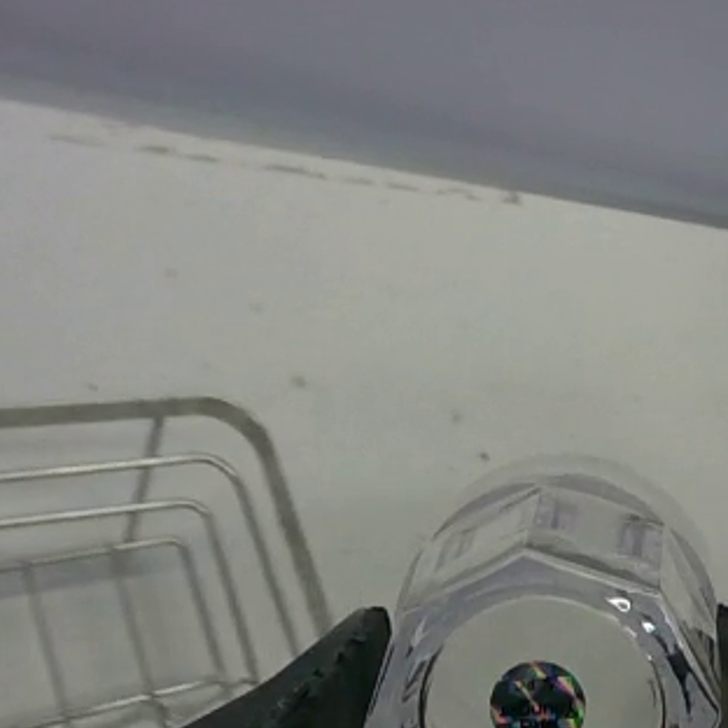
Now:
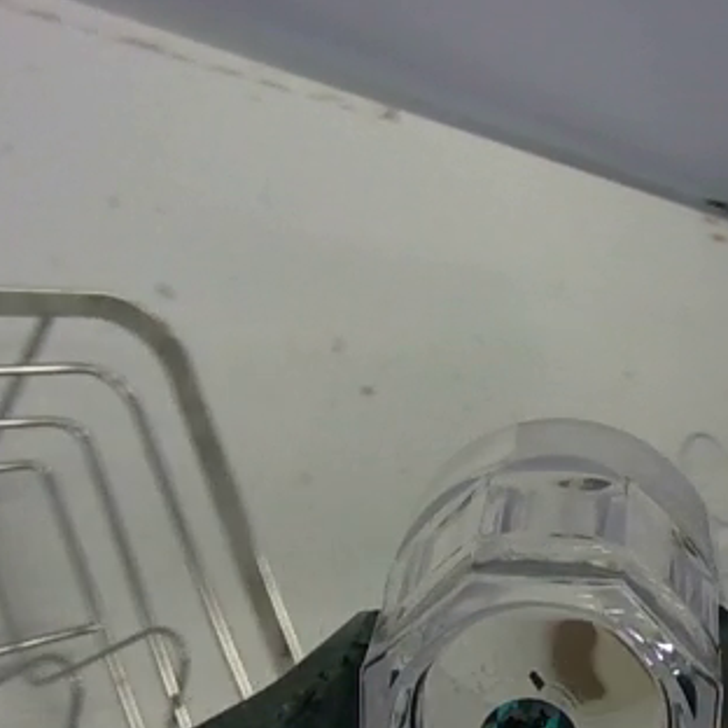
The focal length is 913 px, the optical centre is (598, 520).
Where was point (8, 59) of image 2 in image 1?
[172, 198]
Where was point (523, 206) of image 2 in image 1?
[647, 268]
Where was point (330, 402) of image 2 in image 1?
[445, 469]
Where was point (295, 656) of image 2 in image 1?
hidden
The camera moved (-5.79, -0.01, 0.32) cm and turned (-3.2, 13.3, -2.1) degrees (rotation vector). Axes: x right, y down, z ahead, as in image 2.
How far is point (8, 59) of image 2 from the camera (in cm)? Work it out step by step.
Match in image 1: (172, 198)
Lens distortion: too large to triangulate
Estimated depth ≈ 40.1 cm
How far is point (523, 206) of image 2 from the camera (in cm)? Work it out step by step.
Match in image 1: (647, 268)
Lens distortion: small
Corrected for the turn = (647, 268) rotated by (3.2, -13.3, 2.1) degrees = (443, 206)
Disparity in x = 443 - 523 = -80 px
Pixels from centre = 443 - 598 = -155 px
Depth = (focal length * move right - pixels from centre * move ahead) / disparity = (913 * (-5.79) - (-155) * 0.32) / (-80) = (-5286.27 - (-49.6)) / (-80) = -5236.67 / (-80) = 65.5 cm
